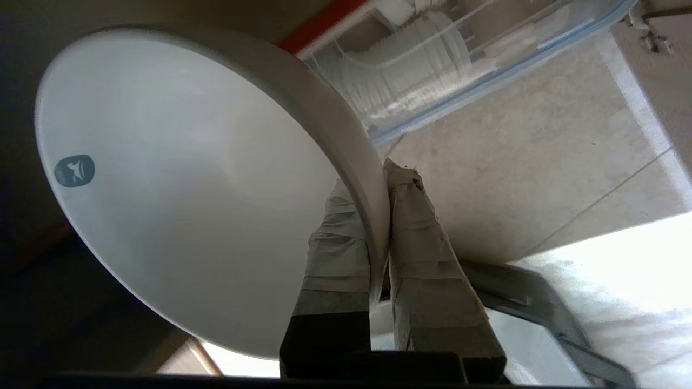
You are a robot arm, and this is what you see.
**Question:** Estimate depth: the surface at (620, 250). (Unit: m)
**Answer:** 0.60 metres

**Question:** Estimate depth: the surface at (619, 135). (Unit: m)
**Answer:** 0.53 metres

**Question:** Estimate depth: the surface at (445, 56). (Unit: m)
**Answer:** 0.31 metres

